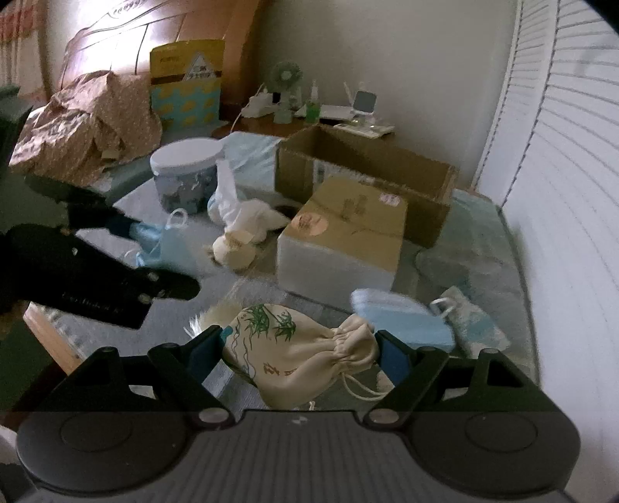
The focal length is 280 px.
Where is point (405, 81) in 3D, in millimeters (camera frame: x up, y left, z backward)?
(635, -366, -795)

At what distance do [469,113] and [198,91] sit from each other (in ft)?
3.013

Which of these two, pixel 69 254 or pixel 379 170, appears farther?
pixel 379 170

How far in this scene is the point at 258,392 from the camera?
7.39 inches

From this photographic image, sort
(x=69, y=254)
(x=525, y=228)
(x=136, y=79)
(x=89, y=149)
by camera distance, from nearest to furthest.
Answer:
(x=69, y=254)
(x=525, y=228)
(x=89, y=149)
(x=136, y=79)

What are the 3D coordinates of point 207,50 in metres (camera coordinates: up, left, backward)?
(0.694, 0.294, -0.700)

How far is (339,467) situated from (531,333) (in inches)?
12.92

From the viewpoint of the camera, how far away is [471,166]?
0.854 meters

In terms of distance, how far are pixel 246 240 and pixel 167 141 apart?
2.311 ft

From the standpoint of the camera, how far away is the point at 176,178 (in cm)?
31.0

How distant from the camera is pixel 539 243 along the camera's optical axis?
28.8cm

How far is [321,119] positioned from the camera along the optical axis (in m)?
0.891

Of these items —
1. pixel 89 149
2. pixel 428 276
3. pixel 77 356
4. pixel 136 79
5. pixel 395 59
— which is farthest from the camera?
pixel 395 59

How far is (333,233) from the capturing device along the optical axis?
0.227 meters

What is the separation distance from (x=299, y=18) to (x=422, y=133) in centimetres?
62.9

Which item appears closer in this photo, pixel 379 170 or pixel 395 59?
pixel 379 170

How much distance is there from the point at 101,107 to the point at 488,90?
3.985 ft

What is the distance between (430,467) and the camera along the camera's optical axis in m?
0.038

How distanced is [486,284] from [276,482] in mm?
316

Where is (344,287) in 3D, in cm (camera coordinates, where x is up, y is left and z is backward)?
(-1.7, -3.6, -22.8)

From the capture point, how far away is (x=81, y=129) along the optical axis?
578 mm

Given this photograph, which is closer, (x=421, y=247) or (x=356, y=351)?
(x=356, y=351)

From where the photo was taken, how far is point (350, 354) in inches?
4.49
